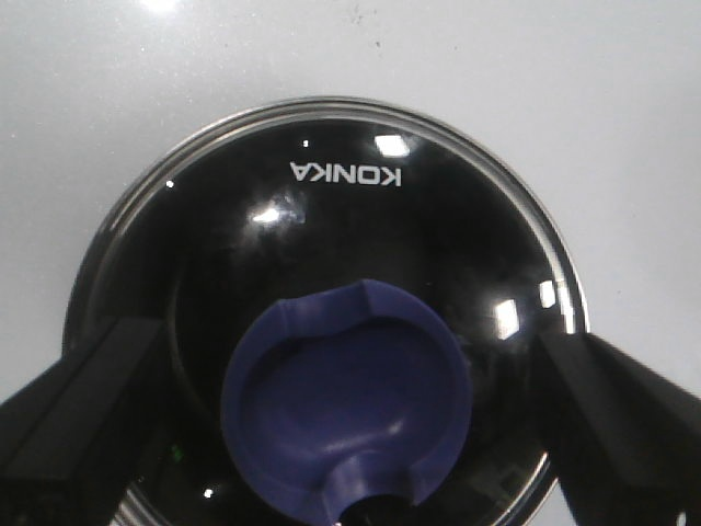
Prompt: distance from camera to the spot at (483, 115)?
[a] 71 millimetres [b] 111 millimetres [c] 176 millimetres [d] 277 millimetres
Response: d

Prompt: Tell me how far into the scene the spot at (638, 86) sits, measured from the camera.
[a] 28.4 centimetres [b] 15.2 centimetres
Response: a

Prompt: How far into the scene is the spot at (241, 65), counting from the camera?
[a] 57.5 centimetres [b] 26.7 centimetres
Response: b

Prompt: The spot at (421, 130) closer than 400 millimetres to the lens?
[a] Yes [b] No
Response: a

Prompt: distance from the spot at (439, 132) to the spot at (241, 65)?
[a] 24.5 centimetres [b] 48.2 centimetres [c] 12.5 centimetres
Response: c

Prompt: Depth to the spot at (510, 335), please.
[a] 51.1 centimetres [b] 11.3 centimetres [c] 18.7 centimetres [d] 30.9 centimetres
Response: c

